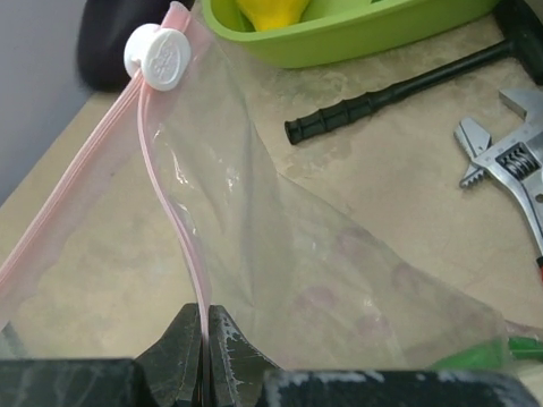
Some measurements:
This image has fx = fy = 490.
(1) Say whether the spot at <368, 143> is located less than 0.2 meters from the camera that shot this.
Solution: no
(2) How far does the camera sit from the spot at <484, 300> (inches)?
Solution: approximately 13.4 inches
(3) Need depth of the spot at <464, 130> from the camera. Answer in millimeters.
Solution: approximately 372 millimeters
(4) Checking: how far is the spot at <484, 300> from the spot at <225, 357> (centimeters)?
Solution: approximately 28.6 centimeters
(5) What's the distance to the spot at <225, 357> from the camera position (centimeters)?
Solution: approximately 9.6 centimeters
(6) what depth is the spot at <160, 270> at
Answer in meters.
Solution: approximately 0.446 meters
